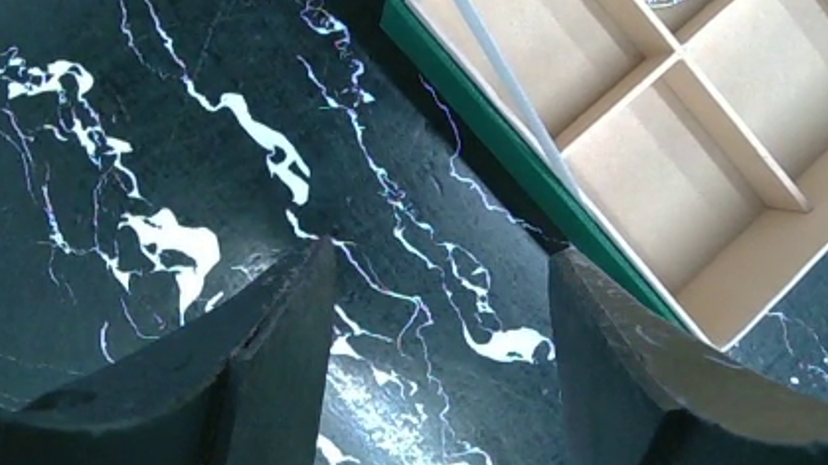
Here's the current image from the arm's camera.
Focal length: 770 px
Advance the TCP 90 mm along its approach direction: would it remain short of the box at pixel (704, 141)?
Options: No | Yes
Yes
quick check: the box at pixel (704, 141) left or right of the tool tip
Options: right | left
right
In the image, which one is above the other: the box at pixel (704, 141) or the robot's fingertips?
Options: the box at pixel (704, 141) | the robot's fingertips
the box at pixel (704, 141)
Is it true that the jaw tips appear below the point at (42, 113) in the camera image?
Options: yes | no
yes
